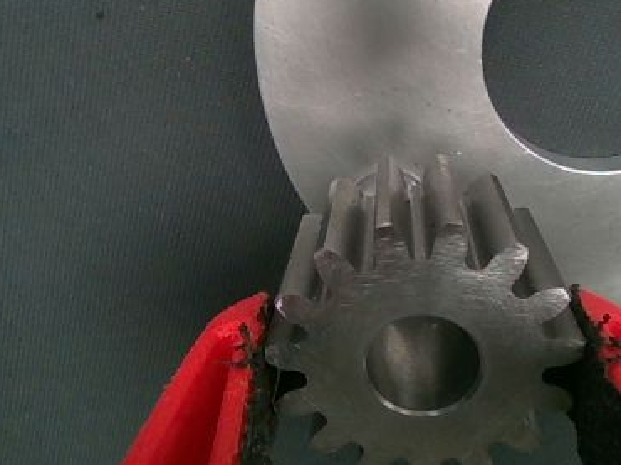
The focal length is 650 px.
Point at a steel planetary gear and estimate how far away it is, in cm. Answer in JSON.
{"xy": [396, 418], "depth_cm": 8.7}
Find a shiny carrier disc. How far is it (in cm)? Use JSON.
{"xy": [371, 0], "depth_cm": 12.1}
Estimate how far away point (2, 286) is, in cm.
15.3
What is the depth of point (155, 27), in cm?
13.1
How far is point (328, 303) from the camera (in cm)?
8.1
